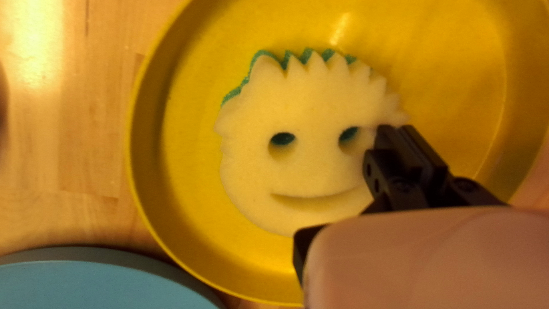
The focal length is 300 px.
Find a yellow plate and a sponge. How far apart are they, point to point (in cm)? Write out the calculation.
Yellow plate: pixel (189, 115), depth ~ 17.5 cm
Sponge: pixel (309, 108), depth ~ 14.5 cm
Offset in the image plane ~ 6.5 cm
Depth offset = 17.5 - 14.5 = 3.0 cm
Straight-line distance = sqrt(offset in the image plane**2 + depth offset**2) = sqrt(6.5**2 + 3.0**2) = 7.2 cm
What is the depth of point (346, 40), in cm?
16.7
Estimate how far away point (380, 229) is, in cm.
7.4
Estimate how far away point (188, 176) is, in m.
0.193
